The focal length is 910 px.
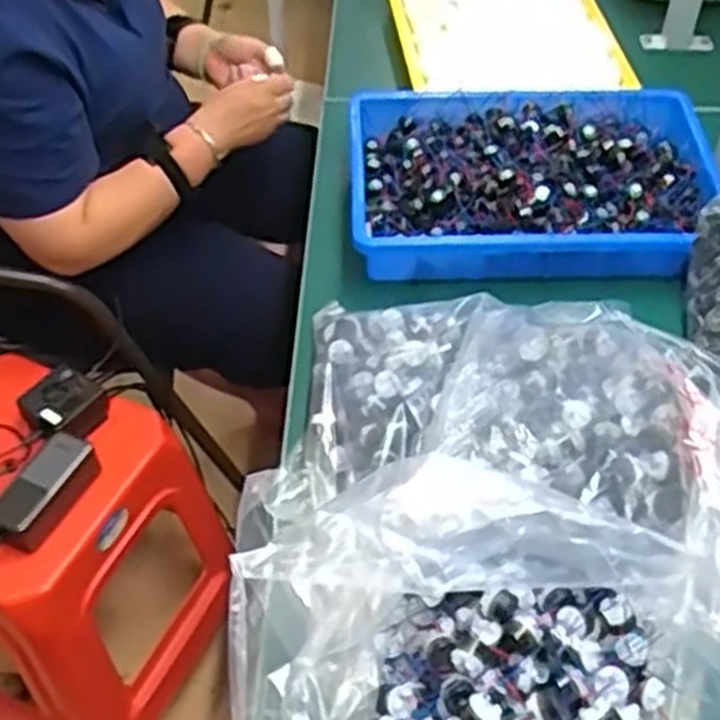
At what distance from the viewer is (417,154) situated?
999 mm

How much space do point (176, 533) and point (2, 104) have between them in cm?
83.5

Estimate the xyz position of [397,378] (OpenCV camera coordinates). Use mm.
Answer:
(30, 15, 733)

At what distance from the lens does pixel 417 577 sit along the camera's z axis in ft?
1.730

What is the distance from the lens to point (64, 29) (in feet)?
3.478

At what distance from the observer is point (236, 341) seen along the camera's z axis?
1317mm

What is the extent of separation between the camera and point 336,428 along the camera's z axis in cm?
72.7

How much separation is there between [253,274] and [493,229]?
1.431ft

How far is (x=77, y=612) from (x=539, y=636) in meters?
0.662

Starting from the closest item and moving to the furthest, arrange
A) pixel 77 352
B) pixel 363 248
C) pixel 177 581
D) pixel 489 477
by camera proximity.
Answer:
pixel 489 477
pixel 363 248
pixel 77 352
pixel 177 581

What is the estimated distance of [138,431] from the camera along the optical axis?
1.139 metres

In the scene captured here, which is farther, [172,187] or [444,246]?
[172,187]

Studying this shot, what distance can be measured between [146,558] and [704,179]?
1.090 m

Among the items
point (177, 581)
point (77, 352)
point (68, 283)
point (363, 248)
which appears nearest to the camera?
point (363, 248)

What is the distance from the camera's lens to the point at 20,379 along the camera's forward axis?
45.92 inches

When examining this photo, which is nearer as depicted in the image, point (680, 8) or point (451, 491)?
point (451, 491)

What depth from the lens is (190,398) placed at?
1.743 meters

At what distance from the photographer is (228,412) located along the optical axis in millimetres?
1760

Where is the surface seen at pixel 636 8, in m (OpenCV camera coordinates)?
(0.387, -0.491, 1.289)

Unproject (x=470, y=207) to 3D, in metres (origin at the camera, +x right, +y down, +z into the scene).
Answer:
(0.112, -0.154, 0.933)

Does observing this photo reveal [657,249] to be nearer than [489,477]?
No

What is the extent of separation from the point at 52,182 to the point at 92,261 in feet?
0.358

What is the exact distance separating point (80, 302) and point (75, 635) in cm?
41.8
